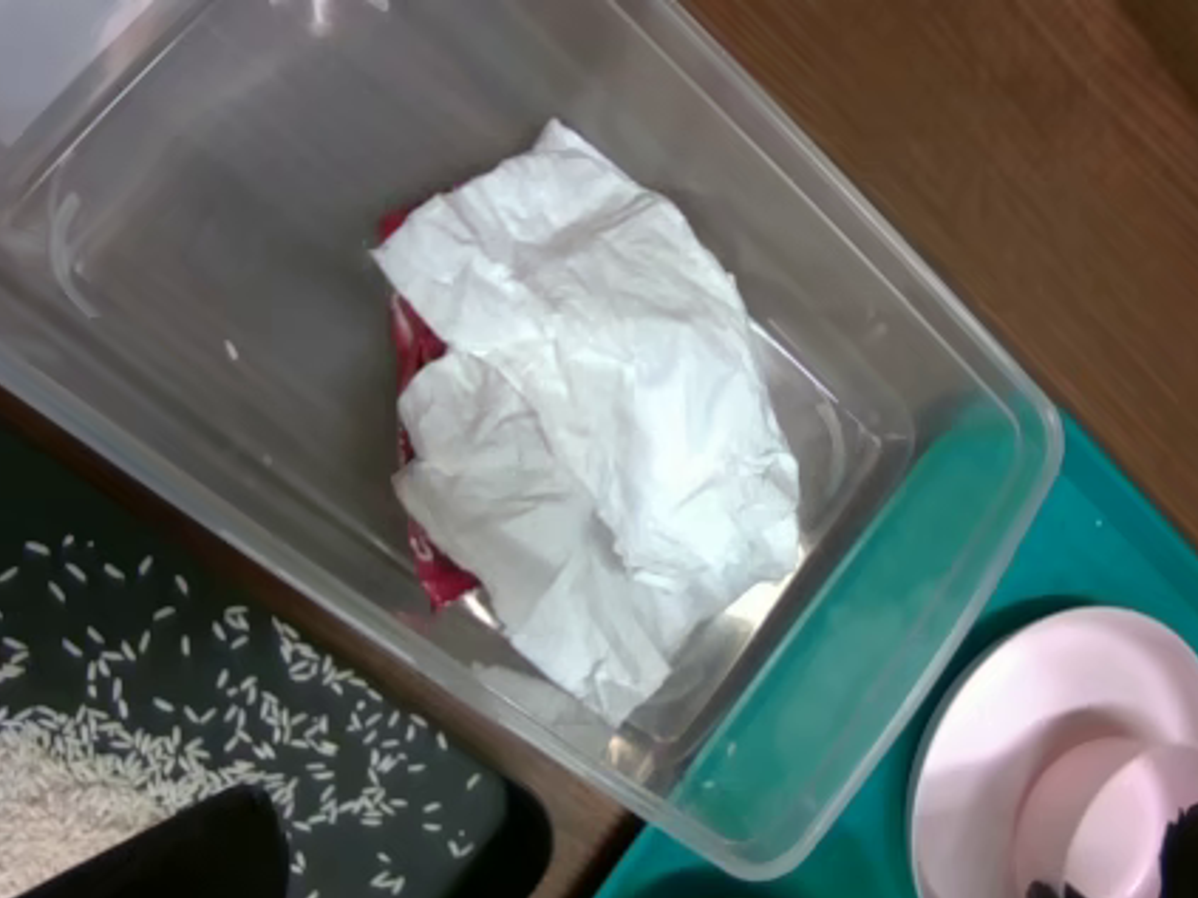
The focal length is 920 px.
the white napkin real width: 0.176 m
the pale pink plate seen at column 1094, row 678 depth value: 0.443 m
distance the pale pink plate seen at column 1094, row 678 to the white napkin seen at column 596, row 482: 0.275 m
